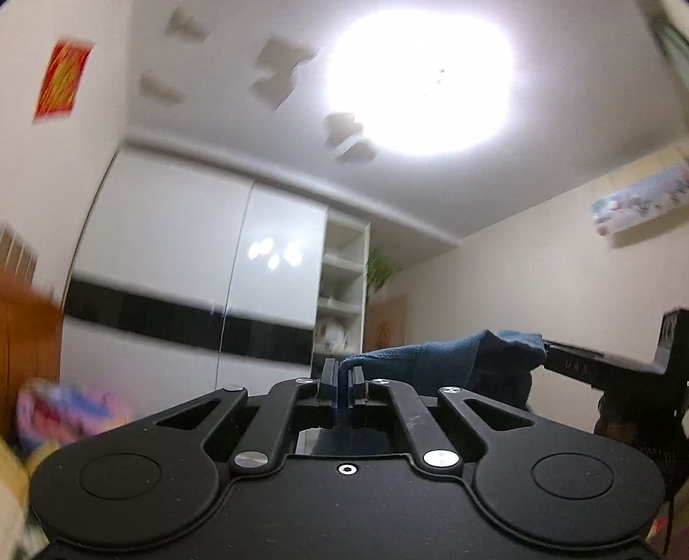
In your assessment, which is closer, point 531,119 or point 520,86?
point 520,86

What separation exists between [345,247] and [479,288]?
131.7cm

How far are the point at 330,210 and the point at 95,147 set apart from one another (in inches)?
73.93

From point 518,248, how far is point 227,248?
2379mm

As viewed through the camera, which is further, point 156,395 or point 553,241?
point 553,241

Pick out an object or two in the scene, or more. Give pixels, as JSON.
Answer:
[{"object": "blue cloth", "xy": [448, 359]}]

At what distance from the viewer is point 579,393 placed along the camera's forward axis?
68.41 inches

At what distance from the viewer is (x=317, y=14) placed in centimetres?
118.9

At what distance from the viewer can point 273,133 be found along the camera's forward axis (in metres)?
2.06

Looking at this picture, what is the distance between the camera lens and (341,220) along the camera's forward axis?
2.67 m

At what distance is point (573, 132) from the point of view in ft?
5.36

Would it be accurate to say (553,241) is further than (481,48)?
Yes

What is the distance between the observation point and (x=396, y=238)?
3.25 metres

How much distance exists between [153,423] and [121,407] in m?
1.64

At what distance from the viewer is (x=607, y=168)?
1830 mm

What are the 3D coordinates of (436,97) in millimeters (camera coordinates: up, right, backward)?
(1078, 537, -1644)

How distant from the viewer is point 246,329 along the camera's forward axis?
2.01m

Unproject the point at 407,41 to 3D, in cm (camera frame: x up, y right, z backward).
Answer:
(122.0, 31.5, -130.7)
